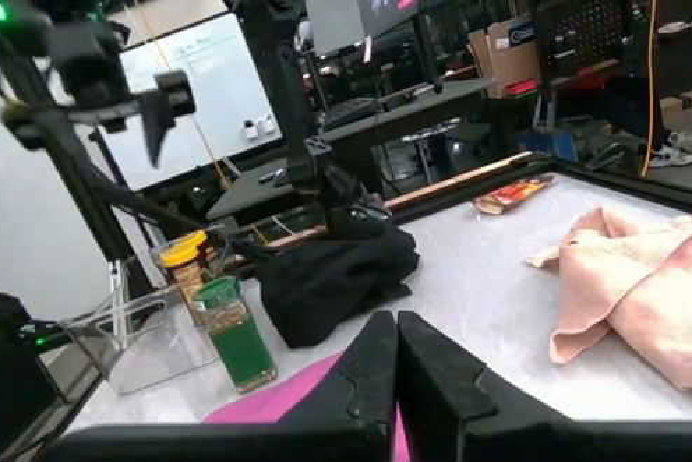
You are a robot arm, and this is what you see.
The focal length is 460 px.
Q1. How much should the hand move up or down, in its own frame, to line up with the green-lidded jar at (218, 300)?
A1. Down by 130 mm

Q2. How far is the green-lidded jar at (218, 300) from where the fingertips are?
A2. About 336 mm

